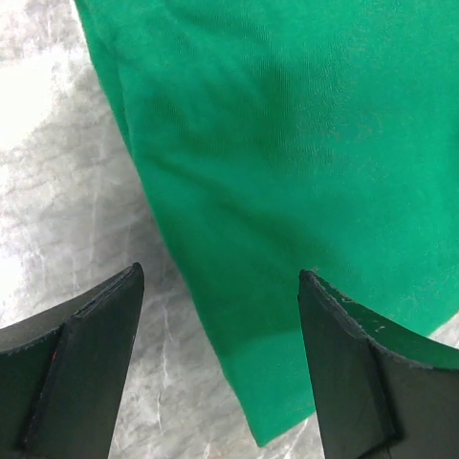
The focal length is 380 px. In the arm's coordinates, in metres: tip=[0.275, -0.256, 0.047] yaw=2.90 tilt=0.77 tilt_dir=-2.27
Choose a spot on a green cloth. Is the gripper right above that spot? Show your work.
Green cloth: at (349, 141)
Where the gripper would land: (208, 266)
Error right in the image ≈ 0.065 m
Error up in the image ≈ 0.054 m
Image right, in the arm's axes = (cos(yaw), sin(yaw)) = (cos(2.90), sin(2.90)) = (-0.971, 0.239)
Image up, in the arm's axes = (-sin(yaw), cos(yaw)) = (-0.239, -0.971)
Move = error right * image right + error up * image up = 0.065 * (-0.971, 0.239) + 0.054 * (-0.239, -0.971) = (-0.076, -0.037) m
Target = tip + move = (0.275, -0.256) + (-0.076, -0.037) = (0.199, -0.293) m
Length of the move = sqrt((-0.076)^2 + (-0.037)^2) = 0.085 m
Lined up (within 0.02 m)? 0.085 >= 0.02, so no
